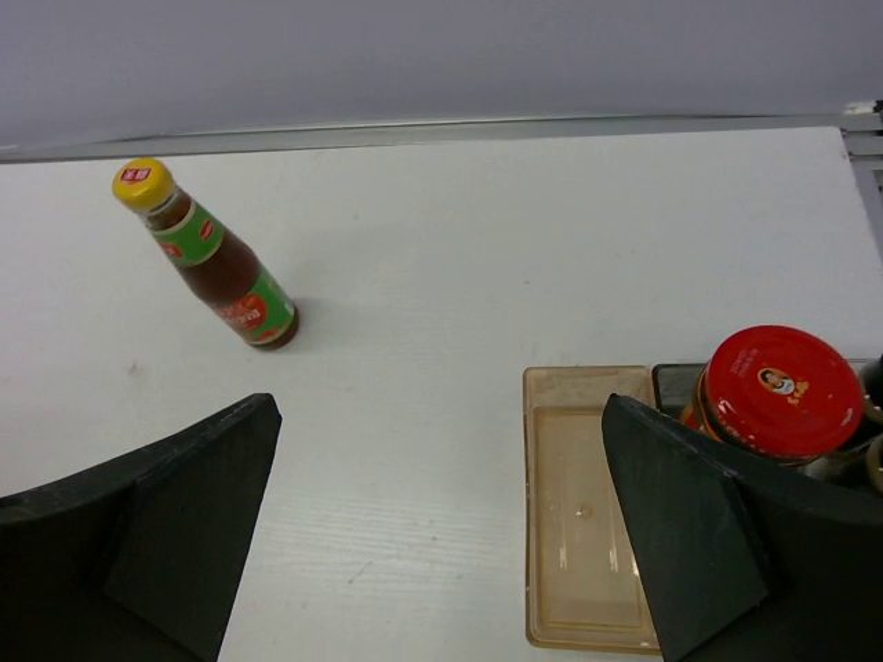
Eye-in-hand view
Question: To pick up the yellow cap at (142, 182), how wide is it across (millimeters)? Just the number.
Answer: 32

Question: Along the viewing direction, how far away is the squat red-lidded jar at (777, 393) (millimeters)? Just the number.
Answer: 249

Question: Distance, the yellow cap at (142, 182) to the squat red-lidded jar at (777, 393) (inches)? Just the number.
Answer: 13.9

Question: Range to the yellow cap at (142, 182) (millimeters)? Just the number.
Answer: 311

